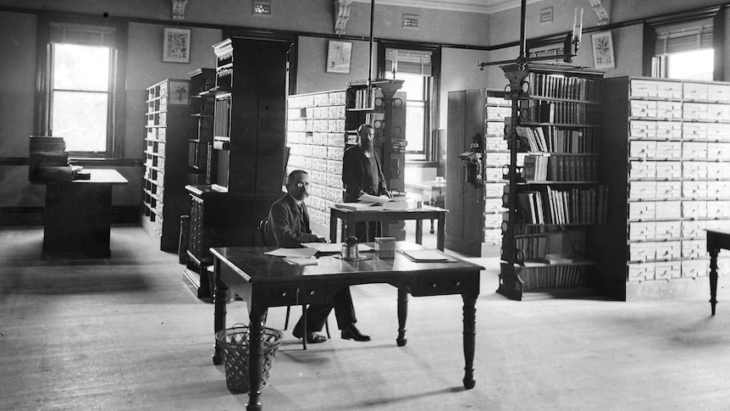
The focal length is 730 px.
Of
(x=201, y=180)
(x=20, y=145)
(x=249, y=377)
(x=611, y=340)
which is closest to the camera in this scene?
(x=249, y=377)

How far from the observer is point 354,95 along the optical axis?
8.81 meters

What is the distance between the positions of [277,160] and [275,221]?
1773mm

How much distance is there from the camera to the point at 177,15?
11680mm

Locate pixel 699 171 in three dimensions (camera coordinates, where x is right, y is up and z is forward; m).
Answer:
(3.33, 0.34, 7.24)

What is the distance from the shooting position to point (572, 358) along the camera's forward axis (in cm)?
489

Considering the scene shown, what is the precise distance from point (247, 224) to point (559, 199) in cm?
298

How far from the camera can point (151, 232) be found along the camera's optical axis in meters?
10.2

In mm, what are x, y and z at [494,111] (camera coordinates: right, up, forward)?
(1581, 1151, 8891)

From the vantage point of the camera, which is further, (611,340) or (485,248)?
(485,248)

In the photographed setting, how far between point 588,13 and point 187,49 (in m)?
6.39

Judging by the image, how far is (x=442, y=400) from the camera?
4031mm

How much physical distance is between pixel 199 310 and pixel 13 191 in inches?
256

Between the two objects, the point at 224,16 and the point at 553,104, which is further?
the point at 224,16

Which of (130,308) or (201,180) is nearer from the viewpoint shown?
(130,308)

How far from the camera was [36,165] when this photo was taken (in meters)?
8.27

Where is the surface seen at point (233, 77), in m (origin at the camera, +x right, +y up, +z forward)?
(-1.17, 1.14, 6.47)

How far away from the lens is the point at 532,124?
696 centimetres

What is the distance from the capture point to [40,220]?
11.2 meters

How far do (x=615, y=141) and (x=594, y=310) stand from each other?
1.72 metres

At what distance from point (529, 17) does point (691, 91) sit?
232 inches

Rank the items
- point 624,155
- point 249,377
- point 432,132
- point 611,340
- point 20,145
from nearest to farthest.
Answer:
point 249,377 → point 611,340 → point 624,155 → point 20,145 → point 432,132

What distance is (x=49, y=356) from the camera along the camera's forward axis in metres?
4.68
